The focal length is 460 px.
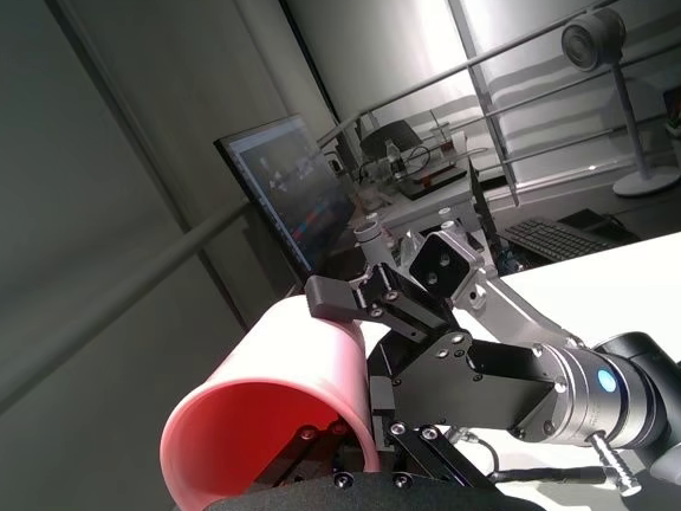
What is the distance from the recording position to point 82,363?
0.903 meters

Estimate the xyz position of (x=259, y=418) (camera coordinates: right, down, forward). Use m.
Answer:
(-0.034, 0.068, 0.193)

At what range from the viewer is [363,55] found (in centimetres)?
302.0

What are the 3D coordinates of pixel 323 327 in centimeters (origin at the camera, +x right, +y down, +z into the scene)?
(-0.7, 2.9, 18.6)

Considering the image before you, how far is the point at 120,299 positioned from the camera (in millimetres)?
771

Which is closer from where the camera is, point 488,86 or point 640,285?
point 640,285

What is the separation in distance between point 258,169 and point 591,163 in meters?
2.583

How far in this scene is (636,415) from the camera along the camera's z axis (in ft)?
0.877

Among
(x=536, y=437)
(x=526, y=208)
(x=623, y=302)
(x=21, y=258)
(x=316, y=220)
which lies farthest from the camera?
(x=526, y=208)

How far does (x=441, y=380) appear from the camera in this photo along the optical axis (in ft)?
0.756

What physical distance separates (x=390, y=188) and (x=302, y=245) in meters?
0.868

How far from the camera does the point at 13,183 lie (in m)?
0.920

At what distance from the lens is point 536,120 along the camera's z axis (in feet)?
9.515

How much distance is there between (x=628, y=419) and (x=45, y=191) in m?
1.099

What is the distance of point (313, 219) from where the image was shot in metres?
1.214

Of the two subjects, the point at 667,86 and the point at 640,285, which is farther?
the point at 667,86

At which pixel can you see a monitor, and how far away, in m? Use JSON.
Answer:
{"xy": [291, 189], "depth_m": 1.174}

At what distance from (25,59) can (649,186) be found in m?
2.804
